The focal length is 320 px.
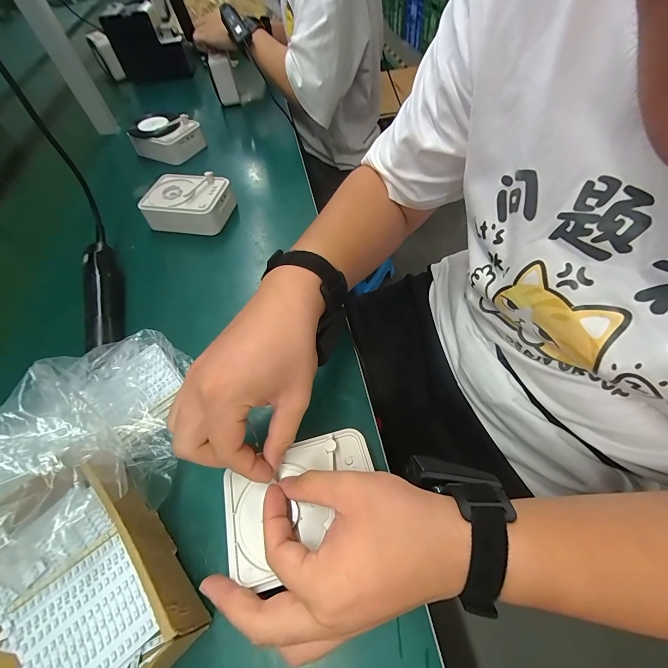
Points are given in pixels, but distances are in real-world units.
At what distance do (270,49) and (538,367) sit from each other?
2.493 ft

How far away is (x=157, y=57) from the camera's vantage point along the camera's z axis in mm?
804

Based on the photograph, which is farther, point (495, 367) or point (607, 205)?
point (495, 367)

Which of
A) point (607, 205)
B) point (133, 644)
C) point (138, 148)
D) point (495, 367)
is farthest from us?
point (138, 148)

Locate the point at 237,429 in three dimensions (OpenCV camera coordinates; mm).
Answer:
(-66, 65, 217)

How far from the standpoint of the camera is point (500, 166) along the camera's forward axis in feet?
0.819

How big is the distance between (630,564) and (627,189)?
224 millimetres

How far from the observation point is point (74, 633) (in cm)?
24.3

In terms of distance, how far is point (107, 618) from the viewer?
24.7cm

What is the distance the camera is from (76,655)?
23.6 centimetres

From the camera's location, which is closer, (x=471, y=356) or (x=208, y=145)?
(x=471, y=356)

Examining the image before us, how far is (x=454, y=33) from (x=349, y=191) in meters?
0.156

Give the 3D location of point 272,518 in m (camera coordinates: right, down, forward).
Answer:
(-0.045, 0.135, 0.234)

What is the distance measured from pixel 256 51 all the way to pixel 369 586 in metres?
0.833

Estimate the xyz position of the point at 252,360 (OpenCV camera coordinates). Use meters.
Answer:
(-0.056, 0.018, 0.219)

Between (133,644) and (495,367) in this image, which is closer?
(133,644)

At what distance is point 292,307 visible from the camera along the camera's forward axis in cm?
24.3

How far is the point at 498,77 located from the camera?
221 millimetres

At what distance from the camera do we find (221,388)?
20.7 cm

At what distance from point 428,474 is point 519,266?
0.589 feet

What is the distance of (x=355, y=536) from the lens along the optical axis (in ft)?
0.640

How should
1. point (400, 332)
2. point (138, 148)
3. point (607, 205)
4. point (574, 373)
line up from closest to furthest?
point (607, 205) < point (574, 373) < point (400, 332) < point (138, 148)

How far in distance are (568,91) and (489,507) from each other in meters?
0.263
